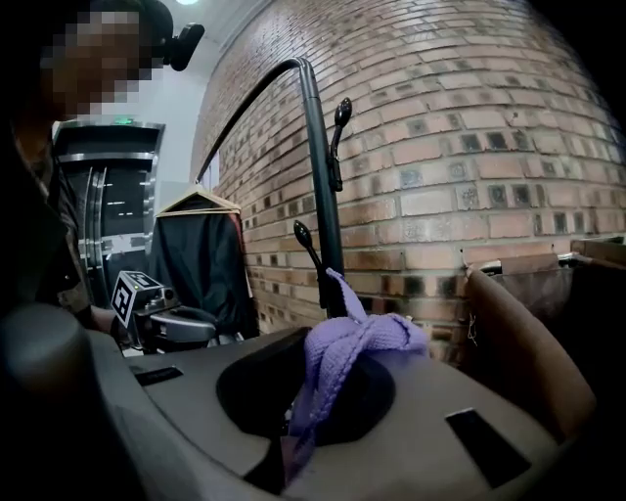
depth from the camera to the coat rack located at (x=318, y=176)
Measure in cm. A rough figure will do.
~15 cm
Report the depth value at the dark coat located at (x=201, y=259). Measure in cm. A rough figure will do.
~62 cm
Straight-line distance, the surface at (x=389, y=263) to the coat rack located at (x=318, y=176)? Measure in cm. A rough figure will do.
~28 cm
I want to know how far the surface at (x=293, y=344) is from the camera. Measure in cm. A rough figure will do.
~8 cm
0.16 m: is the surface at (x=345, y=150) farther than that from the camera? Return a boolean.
True
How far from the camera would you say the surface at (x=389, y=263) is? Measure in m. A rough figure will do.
~0.33 m
